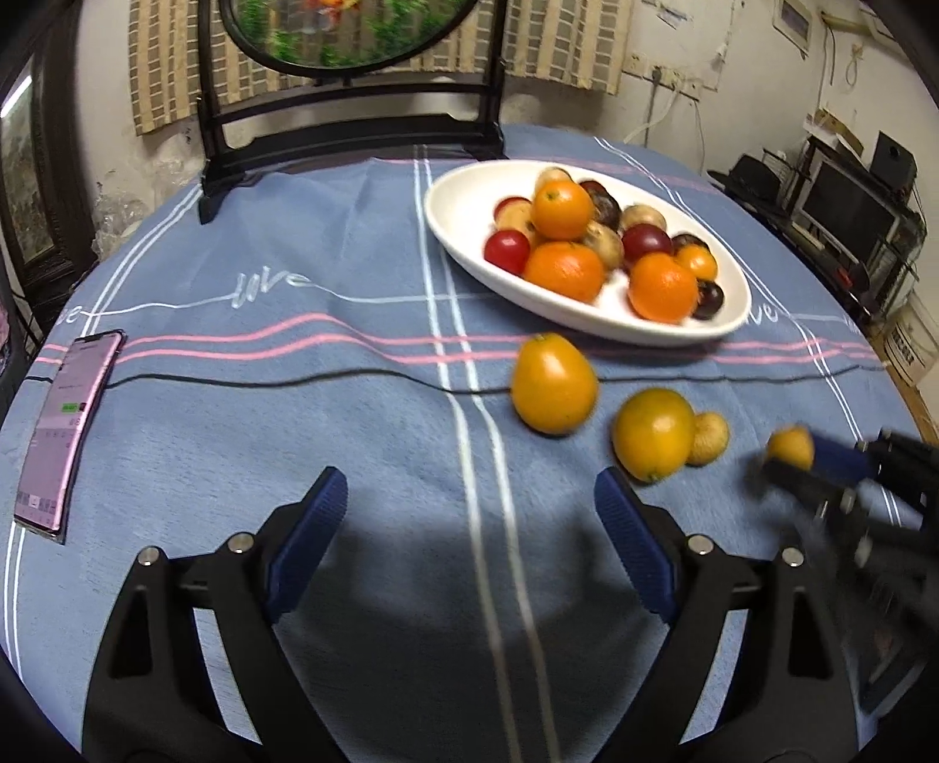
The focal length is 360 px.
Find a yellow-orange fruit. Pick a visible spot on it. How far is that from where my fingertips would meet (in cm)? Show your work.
Where the fingertips would meet: pixel (468, 466), depth ≈ 13.1 cm
Yellow-orange fruit: pixel (553, 385), depth ≈ 13.8 cm
Ahead = object depth - fingertip depth = 13.8 - 13.1 = 0.7 cm
Right of the fingertips ≈ 3.3 cm
Down from the fingertips ≈ -3.0 cm
Straight-line distance = √(ahead² + right² + down²) = √(0.7² + 3.3² + (-3.0)²) = 4.5 cm
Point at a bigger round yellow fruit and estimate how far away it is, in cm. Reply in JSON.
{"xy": [653, 435], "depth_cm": 12.7}
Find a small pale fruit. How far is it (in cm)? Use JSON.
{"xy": [709, 439], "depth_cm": 13.7}
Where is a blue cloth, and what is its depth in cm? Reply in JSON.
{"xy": [294, 435], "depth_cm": 14.4}
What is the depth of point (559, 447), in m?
0.151
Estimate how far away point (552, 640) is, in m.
0.099
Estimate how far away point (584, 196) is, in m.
0.180
